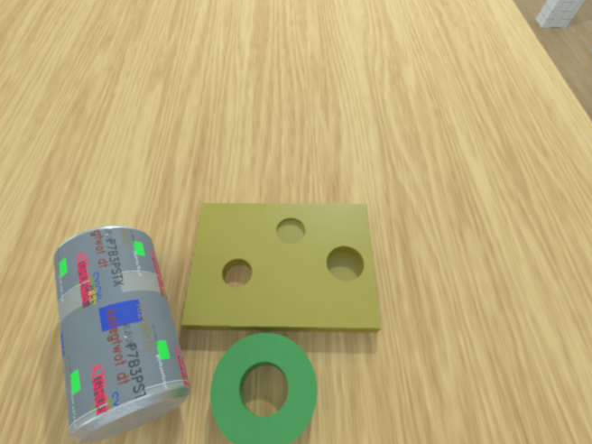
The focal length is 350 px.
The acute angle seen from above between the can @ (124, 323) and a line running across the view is 66 degrees.
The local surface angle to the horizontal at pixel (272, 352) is 0 degrees.
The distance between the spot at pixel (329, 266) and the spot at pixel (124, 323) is 6.1 in.
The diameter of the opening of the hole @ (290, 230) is 1.0 in.
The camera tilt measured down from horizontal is 61 degrees.
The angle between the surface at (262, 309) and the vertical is 90 degrees.
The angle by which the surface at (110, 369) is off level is 7 degrees.
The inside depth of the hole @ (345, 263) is 0.5 in.
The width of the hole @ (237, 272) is 0.9 in.
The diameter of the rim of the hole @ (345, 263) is 1.2 in.
